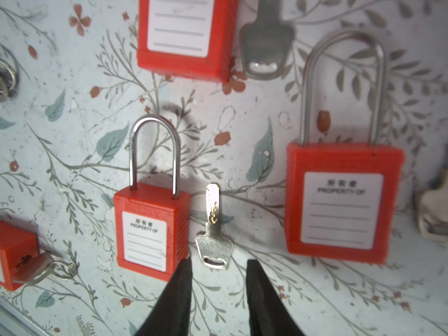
To come in line with the gripper, the padlock @ [342, 177] has to travel across the image to the left.
toward the silver key @ [214, 247], the camera-relative depth direction for the padlock @ [342, 177]: farther
Left/right direction to push the silver key @ [214, 247] to the padlock @ [342, 177]: right.
best vertical move in the frame to get away from the padlock @ [342, 177]: down
The vertical direction in the picture that takes the padlock @ [342, 177] to the silver key @ [214, 247] is down.
